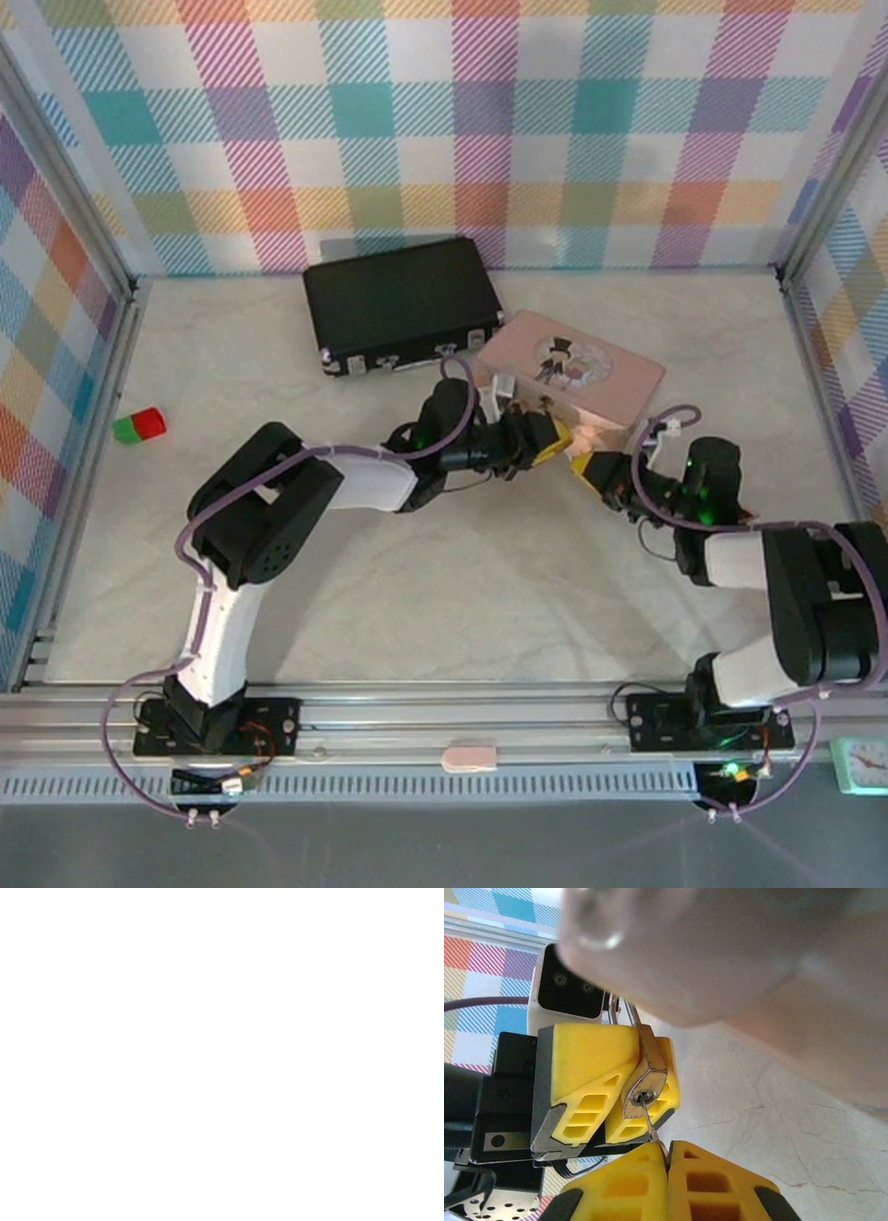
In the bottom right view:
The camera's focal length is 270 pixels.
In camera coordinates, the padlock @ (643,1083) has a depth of 100mm.
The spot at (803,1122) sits 160mm from the camera.
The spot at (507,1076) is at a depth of 145mm.
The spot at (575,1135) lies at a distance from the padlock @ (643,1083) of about 48mm.
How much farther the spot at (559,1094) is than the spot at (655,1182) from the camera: 32mm.
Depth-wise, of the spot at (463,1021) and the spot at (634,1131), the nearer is the spot at (634,1131).
